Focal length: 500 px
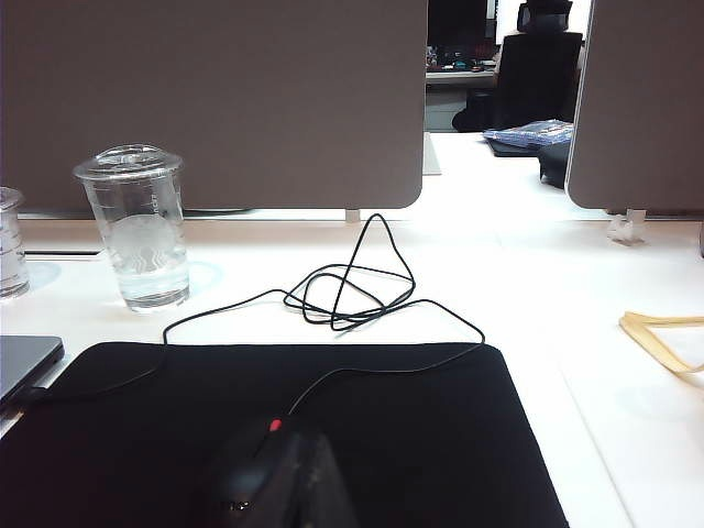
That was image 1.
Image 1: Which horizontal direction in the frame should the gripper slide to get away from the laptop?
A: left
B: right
B
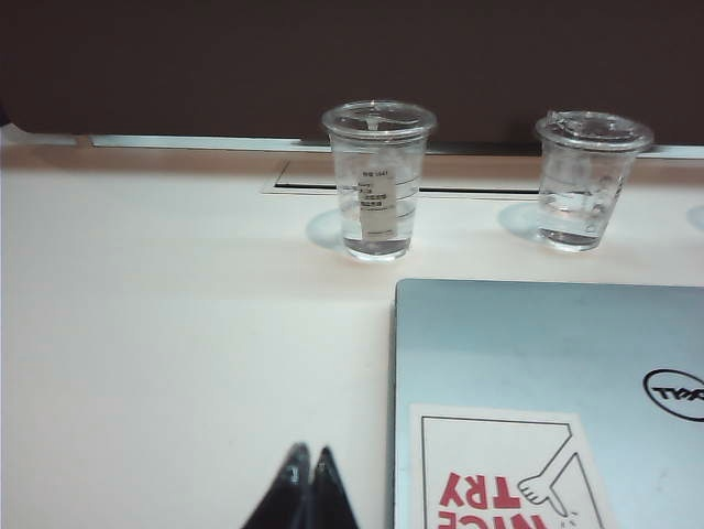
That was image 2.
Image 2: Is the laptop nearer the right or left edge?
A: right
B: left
A
